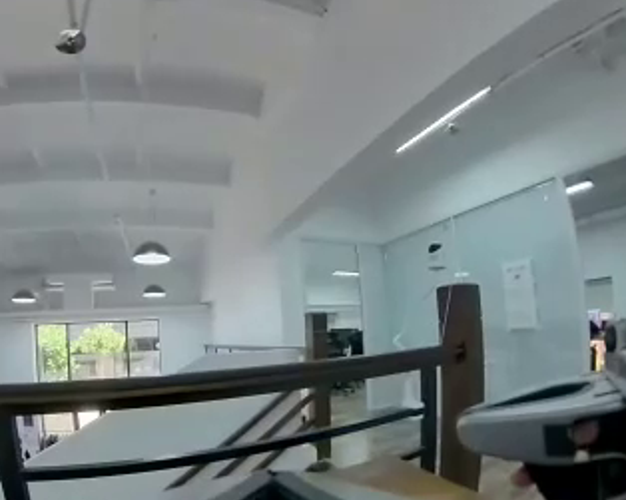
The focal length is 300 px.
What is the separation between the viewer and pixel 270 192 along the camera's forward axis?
3327 millimetres

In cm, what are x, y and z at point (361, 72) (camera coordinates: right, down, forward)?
(33.6, -117.2, 194.0)

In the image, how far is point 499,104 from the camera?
2.931m

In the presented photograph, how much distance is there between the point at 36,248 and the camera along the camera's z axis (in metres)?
4.792

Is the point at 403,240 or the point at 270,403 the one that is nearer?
the point at 270,403

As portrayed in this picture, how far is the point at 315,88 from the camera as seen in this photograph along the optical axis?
8.142 feet

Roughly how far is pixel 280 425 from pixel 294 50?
11.709 feet

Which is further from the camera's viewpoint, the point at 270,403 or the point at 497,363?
the point at 497,363

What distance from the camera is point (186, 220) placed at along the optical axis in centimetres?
572.6

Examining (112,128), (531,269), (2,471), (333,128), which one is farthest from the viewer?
(112,128)

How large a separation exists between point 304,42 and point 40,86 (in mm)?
2870

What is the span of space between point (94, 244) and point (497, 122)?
7071 millimetres

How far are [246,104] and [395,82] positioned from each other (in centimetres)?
247.8

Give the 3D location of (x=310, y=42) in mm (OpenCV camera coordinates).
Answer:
(18, -1913, 2631)

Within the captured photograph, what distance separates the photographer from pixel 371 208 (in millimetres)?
4806

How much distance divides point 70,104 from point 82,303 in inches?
163.38

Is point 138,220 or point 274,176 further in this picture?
point 138,220

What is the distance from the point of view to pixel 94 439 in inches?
62.48

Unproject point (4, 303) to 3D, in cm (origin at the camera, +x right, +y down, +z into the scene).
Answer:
(-644.2, 77.3, 436.6)

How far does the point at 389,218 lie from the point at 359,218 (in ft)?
1.447

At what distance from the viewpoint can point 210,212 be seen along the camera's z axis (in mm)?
5914

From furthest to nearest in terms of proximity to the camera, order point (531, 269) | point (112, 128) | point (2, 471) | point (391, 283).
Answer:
point (391, 283)
point (112, 128)
point (531, 269)
point (2, 471)

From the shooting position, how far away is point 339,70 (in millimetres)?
2178
